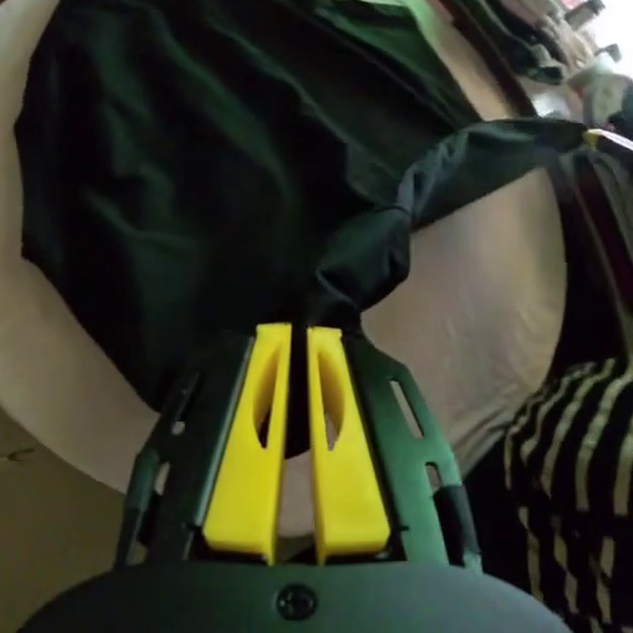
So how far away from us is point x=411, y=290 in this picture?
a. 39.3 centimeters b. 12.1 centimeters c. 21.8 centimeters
a.
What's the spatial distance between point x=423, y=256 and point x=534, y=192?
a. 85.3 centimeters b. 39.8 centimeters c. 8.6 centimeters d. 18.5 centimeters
b.
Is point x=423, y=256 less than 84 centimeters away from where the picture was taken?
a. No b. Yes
b.
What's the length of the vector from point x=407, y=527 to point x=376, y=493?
1.0 centimeters
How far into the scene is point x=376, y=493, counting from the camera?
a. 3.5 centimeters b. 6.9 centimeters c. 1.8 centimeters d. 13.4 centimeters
b.
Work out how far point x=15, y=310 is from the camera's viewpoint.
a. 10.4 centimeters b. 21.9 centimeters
b.
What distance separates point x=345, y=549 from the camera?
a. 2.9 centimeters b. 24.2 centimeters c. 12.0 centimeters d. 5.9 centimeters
d.
